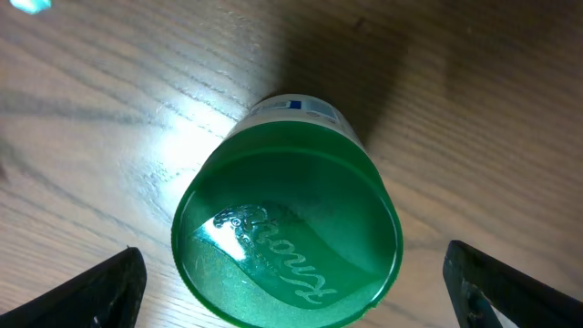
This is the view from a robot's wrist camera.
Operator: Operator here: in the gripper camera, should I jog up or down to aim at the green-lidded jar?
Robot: Up
